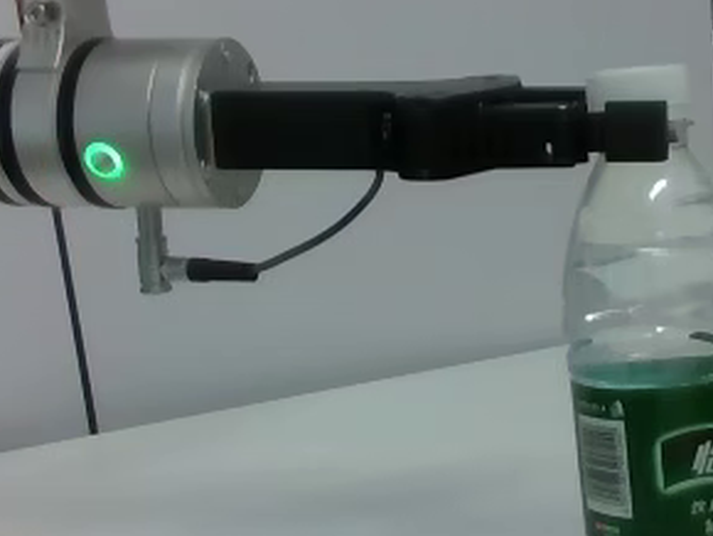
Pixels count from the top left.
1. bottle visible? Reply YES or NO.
YES
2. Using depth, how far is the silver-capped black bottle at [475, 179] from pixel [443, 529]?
I can't see the silver-capped black bottle here.
